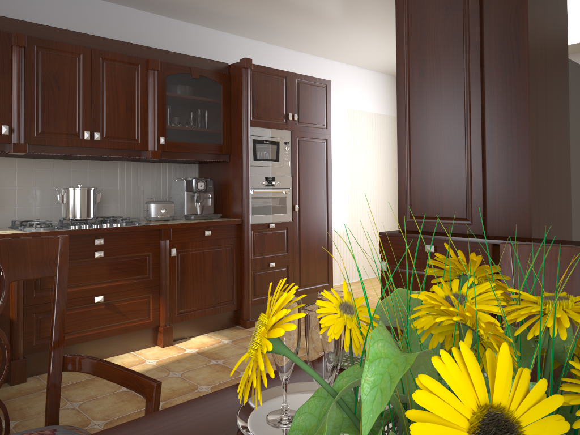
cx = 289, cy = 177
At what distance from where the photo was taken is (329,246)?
178 inches

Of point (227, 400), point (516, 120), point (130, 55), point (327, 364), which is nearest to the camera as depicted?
point (327, 364)

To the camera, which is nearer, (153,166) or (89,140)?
(89,140)

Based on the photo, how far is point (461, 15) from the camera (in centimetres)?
260

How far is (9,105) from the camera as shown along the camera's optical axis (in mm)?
2836

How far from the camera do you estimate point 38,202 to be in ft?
11.0

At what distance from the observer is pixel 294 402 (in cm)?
66

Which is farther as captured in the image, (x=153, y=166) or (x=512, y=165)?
(x=153, y=166)

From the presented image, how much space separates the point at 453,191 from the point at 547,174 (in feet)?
1.50

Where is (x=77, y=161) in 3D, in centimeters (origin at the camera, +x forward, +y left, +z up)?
(355, 151, 11)

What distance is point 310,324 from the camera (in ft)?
1.82

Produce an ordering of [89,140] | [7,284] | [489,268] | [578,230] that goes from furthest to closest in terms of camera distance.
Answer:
[89,140] → [578,230] → [7,284] → [489,268]

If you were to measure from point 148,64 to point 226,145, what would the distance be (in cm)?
85

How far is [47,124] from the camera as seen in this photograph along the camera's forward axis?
117 inches

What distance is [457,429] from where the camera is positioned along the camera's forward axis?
8.7 inches

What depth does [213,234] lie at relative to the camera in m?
3.64

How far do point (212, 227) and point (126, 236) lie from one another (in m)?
0.66

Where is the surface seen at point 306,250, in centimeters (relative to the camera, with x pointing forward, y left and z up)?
(430, -14, -62)

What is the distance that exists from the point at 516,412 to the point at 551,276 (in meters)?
0.71

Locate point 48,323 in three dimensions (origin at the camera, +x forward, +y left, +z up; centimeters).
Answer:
(284, 137, -83)

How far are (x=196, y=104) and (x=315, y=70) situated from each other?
1937mm

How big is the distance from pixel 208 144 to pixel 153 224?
80 centimetres

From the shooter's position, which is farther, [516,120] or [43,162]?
[43,162]
